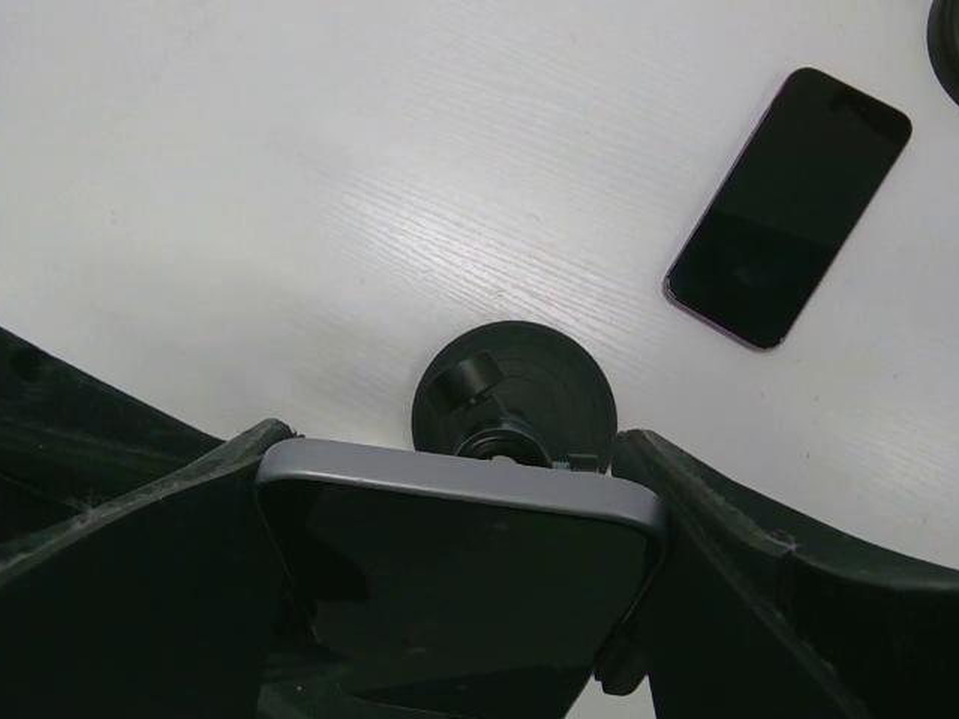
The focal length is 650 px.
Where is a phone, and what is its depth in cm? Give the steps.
Location: (829, 138)
Endpoints: (713, 324), (859, 91)
Apparent size = √((859 − 713)² + (324 − 91)²) = 275 px
True size ≈ 14.6 cm
Distance from the camera = focal length × true size ÷ apparent size = 650 × 14.6 ÷ 275 = 34.5 cm
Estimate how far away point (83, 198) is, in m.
0.403
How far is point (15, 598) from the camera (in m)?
0.054
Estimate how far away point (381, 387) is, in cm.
37.5
